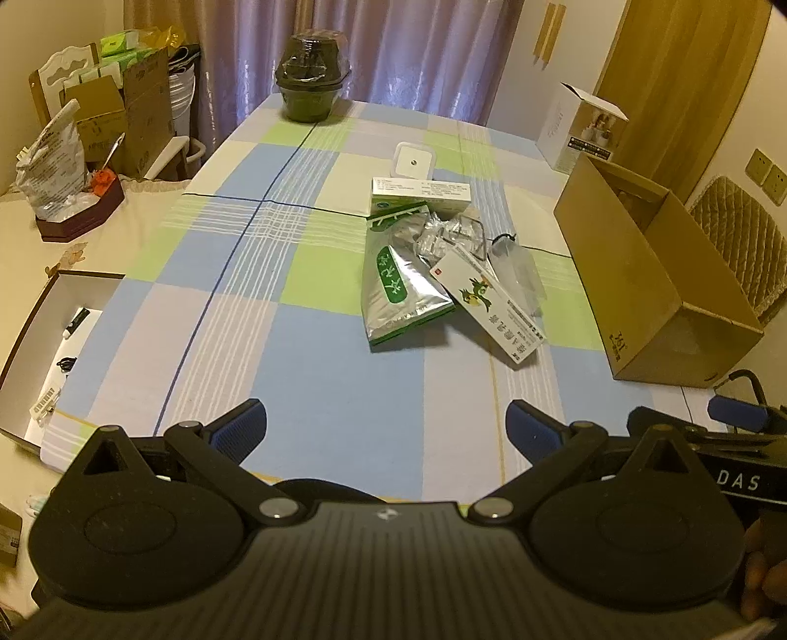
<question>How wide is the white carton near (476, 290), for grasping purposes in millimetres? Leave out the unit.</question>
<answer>39</answer>
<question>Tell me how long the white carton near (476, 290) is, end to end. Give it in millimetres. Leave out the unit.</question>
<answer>125</answer>
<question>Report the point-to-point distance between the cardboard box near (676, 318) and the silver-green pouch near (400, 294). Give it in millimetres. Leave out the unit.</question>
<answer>280</answer>
